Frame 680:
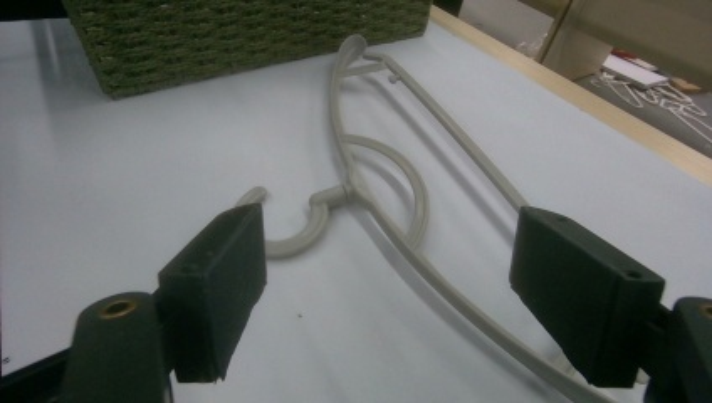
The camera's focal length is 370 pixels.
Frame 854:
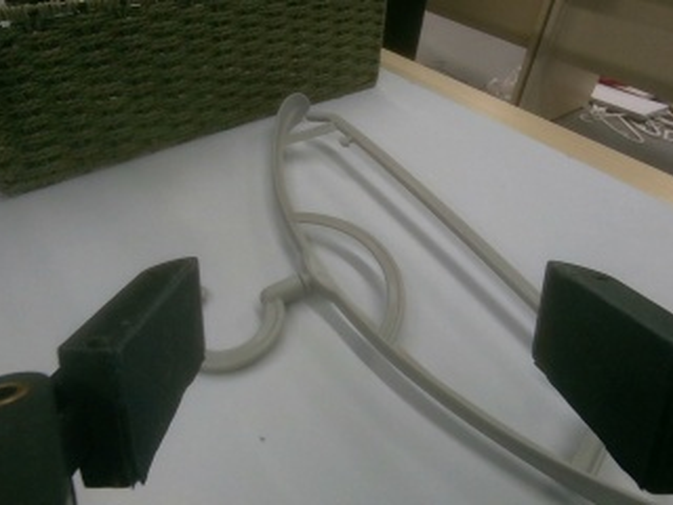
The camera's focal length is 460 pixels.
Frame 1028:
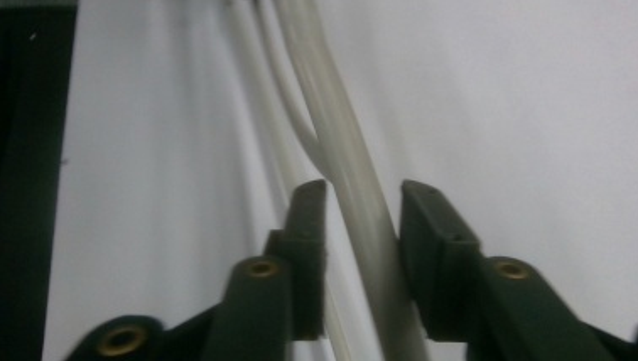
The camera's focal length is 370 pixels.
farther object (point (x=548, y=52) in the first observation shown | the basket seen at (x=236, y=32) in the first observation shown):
point (x=548, y=52) in the first observation shown
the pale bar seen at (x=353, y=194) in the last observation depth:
9.1 cm
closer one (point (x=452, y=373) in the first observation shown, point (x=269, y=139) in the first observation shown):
point (x=452, y=373) in the first observation shown
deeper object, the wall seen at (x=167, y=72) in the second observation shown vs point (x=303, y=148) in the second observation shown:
point (x=303, y=148) in the second observation shown
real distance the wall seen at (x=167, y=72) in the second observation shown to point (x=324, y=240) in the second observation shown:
18.5 cm
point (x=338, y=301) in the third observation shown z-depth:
18.6 cm
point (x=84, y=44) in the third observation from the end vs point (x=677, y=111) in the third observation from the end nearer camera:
point (x=84, y=44) in the third observation from the end
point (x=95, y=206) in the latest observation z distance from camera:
19.3 cm
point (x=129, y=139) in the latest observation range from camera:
20.9 cm
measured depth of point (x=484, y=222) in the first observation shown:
26.7 cm
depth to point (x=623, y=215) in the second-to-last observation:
36.0 cm
